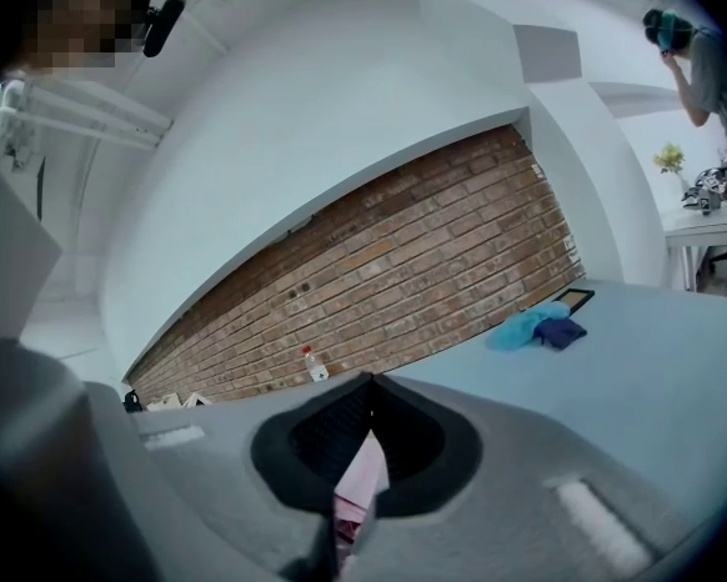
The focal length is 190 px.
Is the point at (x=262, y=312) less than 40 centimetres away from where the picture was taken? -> nope
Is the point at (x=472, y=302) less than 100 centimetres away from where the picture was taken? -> yep
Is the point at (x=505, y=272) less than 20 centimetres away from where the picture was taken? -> nope
